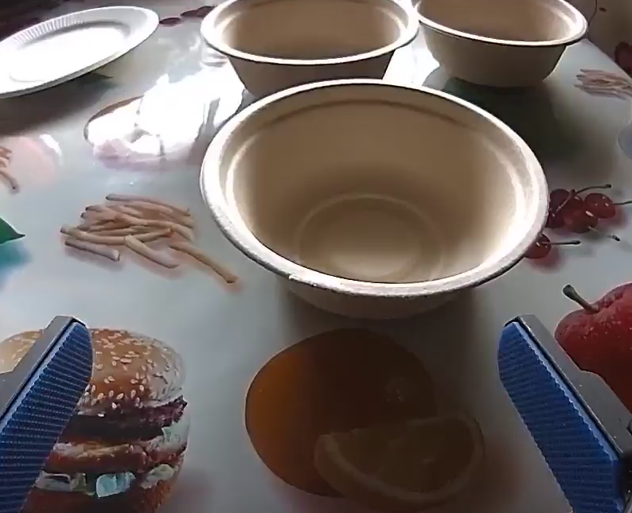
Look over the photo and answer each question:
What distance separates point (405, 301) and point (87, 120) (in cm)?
24.3

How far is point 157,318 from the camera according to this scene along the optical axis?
19.0cm

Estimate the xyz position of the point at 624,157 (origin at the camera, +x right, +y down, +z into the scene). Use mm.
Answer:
(185, -51, 247)

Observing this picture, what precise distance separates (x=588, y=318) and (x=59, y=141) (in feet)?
1.002

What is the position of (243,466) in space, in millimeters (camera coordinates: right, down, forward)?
(-23, 70, 150)

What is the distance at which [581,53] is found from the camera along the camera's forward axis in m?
0.333

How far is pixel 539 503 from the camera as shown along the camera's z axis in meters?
0.137

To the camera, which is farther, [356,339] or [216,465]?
[356,339]

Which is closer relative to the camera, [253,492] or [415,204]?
[253,492]

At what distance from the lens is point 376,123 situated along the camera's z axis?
0.227 meters

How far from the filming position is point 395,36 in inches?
10.90

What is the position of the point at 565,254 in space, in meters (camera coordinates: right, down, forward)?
(0.116, 0.002, 0.208)

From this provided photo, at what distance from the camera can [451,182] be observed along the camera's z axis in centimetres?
21.6

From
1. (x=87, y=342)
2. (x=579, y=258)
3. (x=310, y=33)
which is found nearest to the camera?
(x=87, y=342)

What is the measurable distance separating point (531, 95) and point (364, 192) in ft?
0.523

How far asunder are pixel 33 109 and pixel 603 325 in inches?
14.61

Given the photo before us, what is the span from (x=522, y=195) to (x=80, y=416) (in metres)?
0.185

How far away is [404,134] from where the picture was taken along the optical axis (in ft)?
0.739

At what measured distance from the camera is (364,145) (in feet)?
0.753

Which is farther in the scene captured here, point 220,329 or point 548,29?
point 548,29

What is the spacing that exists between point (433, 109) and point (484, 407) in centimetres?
13.5

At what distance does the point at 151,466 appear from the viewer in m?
0.148

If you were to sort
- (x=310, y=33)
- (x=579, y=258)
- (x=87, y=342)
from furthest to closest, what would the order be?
(x=310, y=33), (x=579, y=258), (x=87, y=342)
